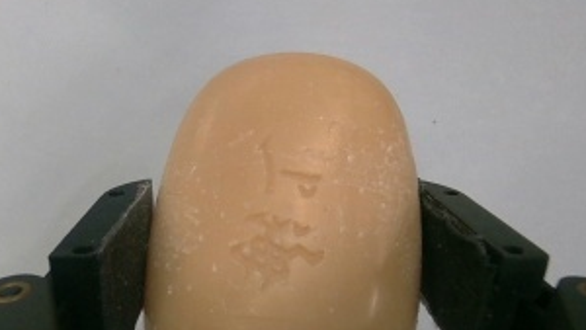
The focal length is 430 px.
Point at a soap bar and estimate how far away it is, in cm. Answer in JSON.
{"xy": [284, 247], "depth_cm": 7.8}
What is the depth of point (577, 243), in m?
0.173
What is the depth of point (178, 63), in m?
0.196
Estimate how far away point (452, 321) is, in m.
0.084
